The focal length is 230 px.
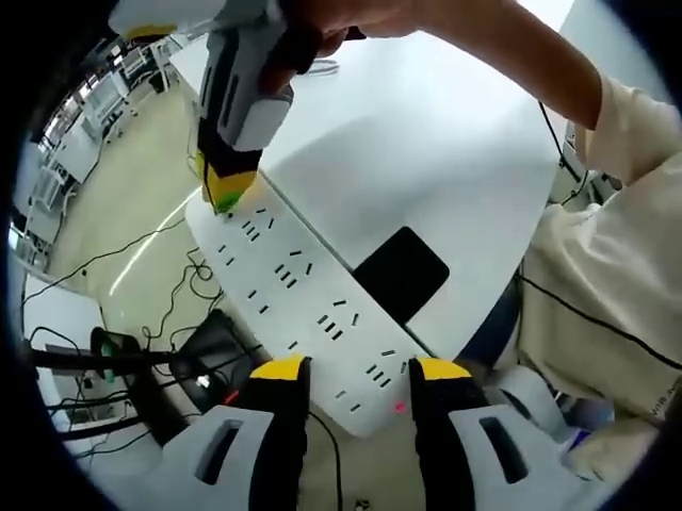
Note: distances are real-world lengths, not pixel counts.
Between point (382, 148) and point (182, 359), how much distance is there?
104.8 centimetres

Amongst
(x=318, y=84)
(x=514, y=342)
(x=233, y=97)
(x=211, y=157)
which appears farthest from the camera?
(x=514, y=342)

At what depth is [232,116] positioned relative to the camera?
74mm

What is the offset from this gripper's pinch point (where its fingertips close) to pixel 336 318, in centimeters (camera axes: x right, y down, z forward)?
(-0.9, -1.3, 0.4)

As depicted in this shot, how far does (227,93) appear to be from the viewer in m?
0.070

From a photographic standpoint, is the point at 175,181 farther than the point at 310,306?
Yes

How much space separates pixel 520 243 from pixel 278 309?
21.1 centimetres

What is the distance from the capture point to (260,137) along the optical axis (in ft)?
0.295

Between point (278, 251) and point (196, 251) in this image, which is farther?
point (196, 251)

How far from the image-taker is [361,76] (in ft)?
0.758

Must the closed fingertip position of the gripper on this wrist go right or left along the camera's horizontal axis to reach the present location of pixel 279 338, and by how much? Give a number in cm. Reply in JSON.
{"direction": "left", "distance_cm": 4.4}

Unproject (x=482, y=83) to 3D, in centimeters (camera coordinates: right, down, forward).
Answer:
(23.3, -31.8, 27.1)

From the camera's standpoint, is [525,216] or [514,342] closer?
[525,216]

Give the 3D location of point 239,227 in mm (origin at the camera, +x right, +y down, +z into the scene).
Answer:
(-82, -20, 142)

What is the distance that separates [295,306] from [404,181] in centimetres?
12.9

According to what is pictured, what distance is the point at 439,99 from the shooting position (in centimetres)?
22.7

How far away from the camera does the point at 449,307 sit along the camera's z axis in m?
0.149

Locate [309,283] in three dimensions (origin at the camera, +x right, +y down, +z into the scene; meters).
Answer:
(-0.028, 0.017, 0.133)

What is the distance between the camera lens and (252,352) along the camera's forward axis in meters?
0.747

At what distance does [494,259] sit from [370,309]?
116mm

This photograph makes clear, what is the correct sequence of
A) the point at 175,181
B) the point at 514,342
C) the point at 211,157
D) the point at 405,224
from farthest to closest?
the point at 175,181 > the point at 514,342 > the point at 405,224 > the point at 211,157

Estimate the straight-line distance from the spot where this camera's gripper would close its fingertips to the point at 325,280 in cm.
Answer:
4.0

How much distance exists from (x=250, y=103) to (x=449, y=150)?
0.191 metres

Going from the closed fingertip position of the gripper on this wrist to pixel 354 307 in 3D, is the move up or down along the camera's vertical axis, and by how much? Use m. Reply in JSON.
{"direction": "up", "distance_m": 0.020}

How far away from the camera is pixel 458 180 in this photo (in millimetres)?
183

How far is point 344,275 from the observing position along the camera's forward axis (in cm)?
13.5

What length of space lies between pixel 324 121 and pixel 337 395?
232 mm
